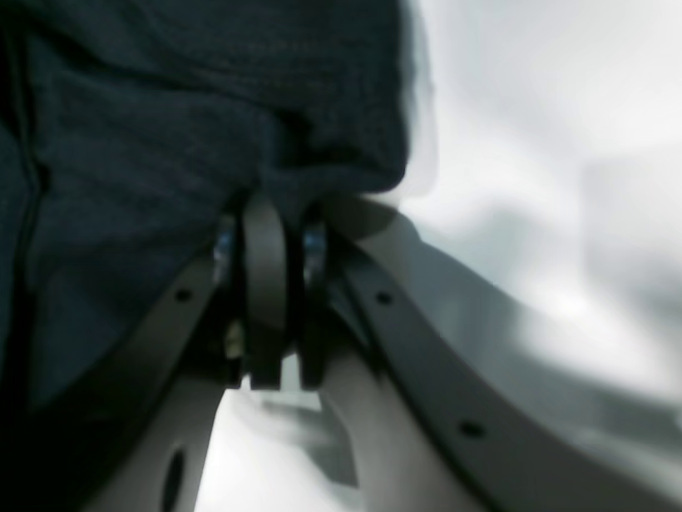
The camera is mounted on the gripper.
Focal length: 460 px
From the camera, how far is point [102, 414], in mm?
It's 55 mm away.
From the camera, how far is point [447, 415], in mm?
It's 61 mm away.
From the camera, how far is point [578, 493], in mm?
It's 52 mm away.
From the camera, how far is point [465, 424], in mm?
It's 61 mm away.
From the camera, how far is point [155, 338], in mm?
It's 71 mm away.
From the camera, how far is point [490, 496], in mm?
It's 50 mm away.
